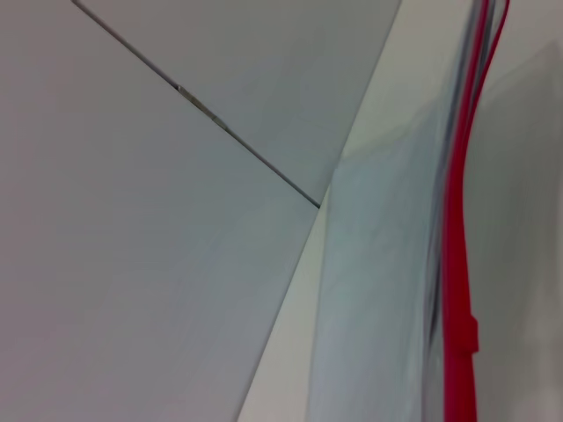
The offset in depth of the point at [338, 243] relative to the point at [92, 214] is 114 mm.
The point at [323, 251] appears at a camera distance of 436 mm.
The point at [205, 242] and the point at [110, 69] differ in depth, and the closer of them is the point at [110, 69].
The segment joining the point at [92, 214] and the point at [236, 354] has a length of 158 mm.
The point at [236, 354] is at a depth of 405 mm.
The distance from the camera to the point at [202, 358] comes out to 382 mm.
